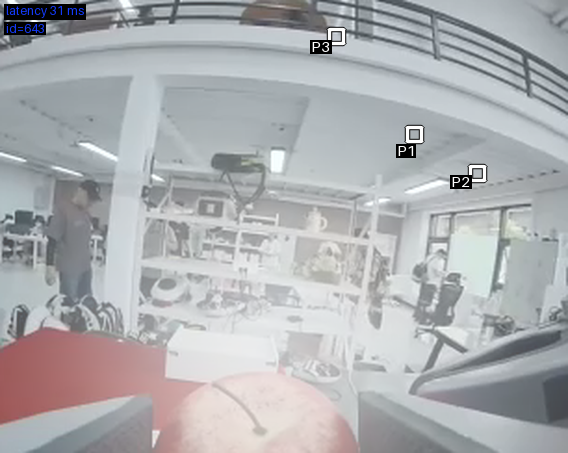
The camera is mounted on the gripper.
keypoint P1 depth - 3.40 m
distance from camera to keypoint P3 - 2.18 m
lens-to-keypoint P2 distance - 4.41 m
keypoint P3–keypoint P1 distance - 1.76 m
